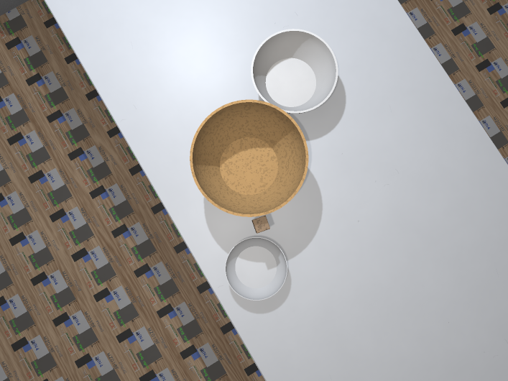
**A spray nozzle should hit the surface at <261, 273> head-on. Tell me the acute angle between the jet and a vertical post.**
0°

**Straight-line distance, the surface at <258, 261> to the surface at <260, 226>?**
8.7 centimeters

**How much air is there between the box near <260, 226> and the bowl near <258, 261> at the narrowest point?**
0.7 centimeters

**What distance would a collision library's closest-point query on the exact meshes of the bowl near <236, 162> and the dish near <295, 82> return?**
1.2 centimeters

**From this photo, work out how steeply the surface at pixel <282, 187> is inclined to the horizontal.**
60°

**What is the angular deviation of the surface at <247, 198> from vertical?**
37°

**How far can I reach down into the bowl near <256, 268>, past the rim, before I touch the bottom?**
1.9 centimeters

